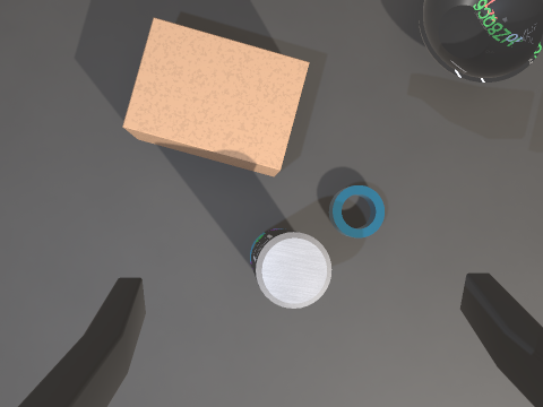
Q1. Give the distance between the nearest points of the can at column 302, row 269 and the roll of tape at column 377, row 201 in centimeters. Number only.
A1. 3.3

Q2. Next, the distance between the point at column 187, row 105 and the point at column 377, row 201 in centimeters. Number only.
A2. 19.2

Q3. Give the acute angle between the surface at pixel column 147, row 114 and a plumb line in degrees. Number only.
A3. 90

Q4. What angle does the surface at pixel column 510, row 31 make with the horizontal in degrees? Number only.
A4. 48

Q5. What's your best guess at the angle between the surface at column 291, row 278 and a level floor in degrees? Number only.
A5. 0

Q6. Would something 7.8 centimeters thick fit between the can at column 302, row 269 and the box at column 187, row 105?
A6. No.

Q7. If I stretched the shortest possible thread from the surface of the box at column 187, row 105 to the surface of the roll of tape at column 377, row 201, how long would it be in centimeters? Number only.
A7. 5.9

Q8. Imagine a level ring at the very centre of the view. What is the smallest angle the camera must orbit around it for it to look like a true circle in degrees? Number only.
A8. 4

